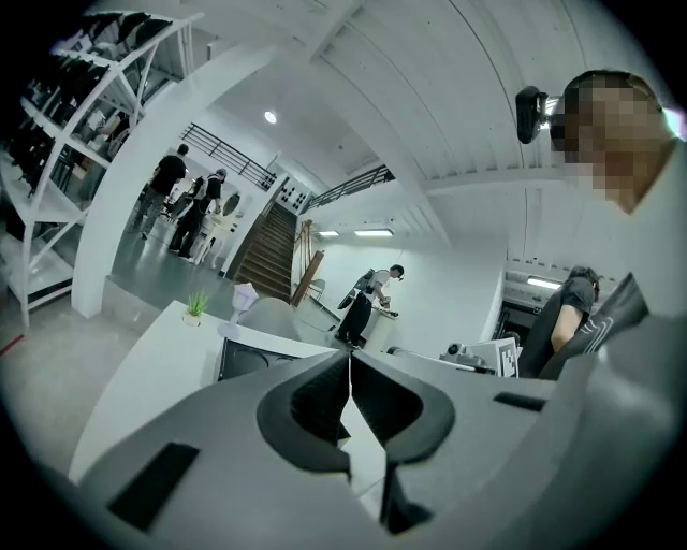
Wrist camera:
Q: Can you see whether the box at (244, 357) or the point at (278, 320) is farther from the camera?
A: the point at (278, 320)
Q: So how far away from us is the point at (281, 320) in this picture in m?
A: around 1.04m
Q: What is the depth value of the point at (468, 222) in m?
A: around 2.11m
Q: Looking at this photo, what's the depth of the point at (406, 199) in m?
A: around 2.23m
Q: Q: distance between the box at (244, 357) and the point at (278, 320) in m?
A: around 0.76m
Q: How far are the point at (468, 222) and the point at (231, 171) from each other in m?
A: around 6.58m
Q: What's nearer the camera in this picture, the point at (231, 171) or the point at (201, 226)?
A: the point at (201, 226)
